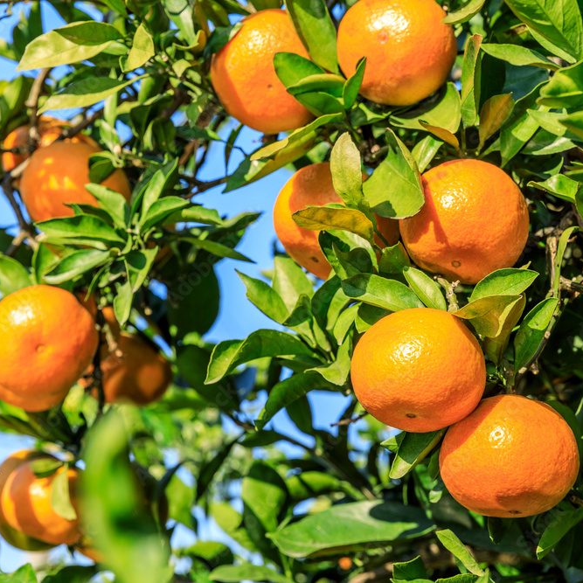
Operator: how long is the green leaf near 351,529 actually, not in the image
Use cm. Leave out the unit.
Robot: 9.5
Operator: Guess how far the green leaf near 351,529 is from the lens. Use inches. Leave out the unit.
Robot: 22.9
